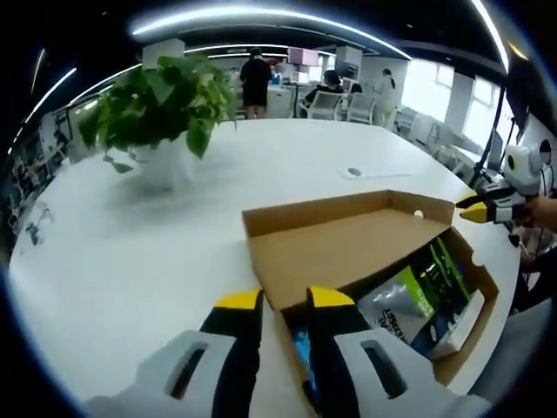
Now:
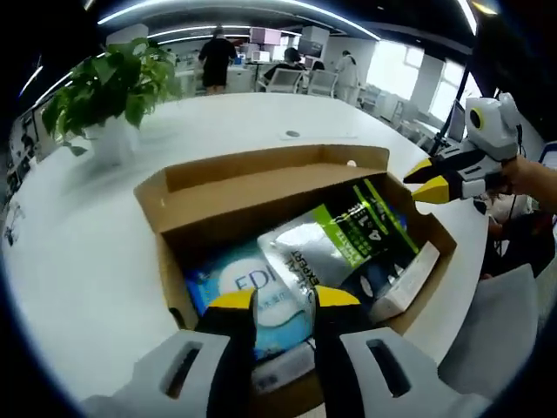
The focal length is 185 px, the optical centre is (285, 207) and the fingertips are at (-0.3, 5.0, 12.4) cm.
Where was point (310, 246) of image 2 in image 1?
[398, 304]
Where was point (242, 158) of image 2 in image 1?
[320, 205]
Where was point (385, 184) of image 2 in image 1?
[451, 238]
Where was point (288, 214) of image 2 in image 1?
[382, 275]
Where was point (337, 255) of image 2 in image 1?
[416, 310]
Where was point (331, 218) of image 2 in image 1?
[413, 277]
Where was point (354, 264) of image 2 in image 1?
[428, 316]
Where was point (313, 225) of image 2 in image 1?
[401, 284]
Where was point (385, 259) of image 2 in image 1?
[447, 308]
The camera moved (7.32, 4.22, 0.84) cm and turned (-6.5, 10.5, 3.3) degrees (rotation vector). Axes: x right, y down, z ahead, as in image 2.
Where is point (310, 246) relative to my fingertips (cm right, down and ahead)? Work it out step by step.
In image 1: (398, 304)
Lens distortion: too large to triangulate
Depth by eye ≈ 17.3 cm
Right of the camera = (x − centre x) × depth ÷ focal length = (310 − 285) × 17.3 ÷ 185 = 2.3 cm
Down from the camera = (y − centre y) × depth ÷ focal length = (246 − 207) × 17.3 ÷ 185 = 3.6 cm
From the fingertips = (right, down, depth) − fingertips = (2.3, 3.6, 17.3) − (-0.3, 5.0, 12.4) = (2.6, -1.4, 4.9) cm
Between the fingers? no
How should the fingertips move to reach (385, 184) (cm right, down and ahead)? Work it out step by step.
In image 1: (451, 238)
Lens distortion: too large to triangulate
Depth by eye ≈ 24.3 cm
Right of the camera ≈ 14.9 cm
Down from the camera ≈ -3.5 cm
From the fingertips = (right, down, depth) − fingertips = (14.9, -3.5, 24.3) − (-0.3, 5.0, 12.4) = (15.2, -8.5, 11.9) cm
Between the fingers? no
